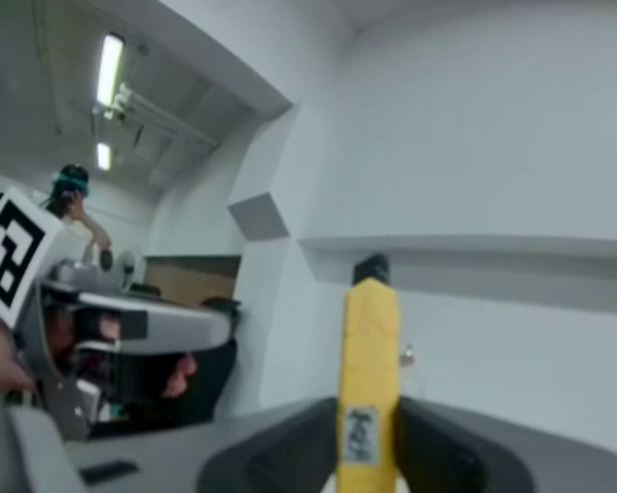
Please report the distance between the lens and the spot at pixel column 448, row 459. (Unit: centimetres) 5.1 centimetres.
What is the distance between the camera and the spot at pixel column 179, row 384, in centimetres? 17.1 centimetres.
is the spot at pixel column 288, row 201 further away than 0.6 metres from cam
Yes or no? Yes.
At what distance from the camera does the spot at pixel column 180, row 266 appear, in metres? 2.944 metres.
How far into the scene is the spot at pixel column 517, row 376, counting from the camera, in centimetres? 40.9 centimetres.
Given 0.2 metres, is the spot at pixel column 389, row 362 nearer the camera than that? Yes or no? Yes.
